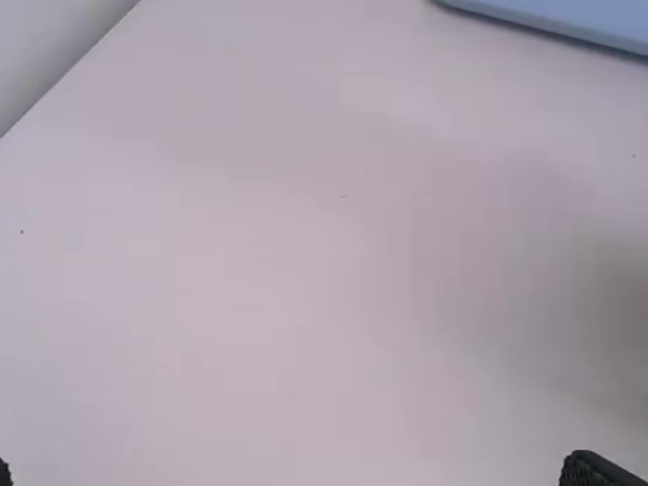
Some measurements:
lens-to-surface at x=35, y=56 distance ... 36.0 centimetres.
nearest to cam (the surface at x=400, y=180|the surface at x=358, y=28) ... The surface at x=400, y=180.
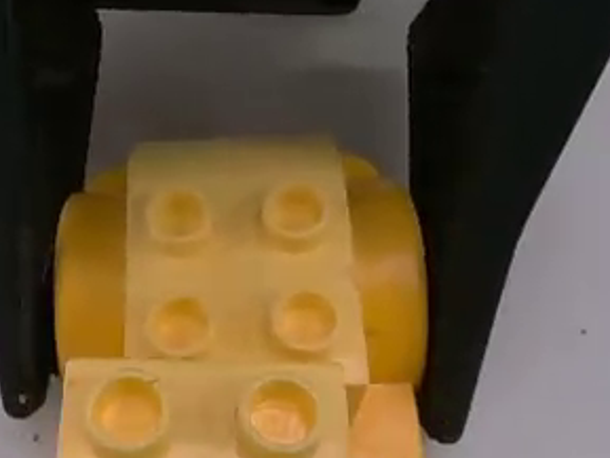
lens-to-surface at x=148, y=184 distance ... 11.5 centimetres.
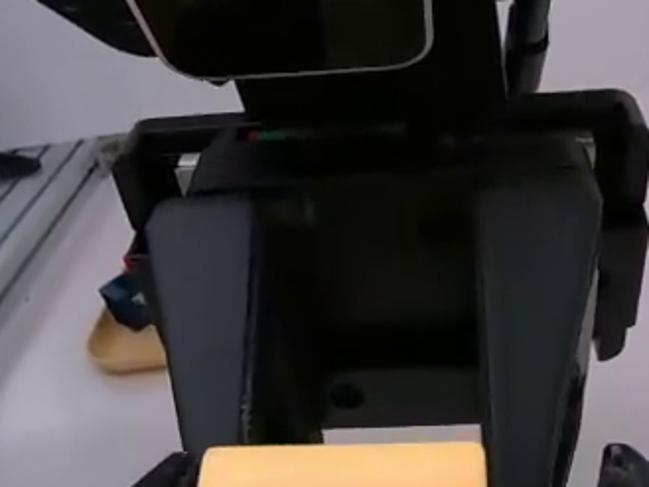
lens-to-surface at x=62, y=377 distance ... 57.5 centimetres.
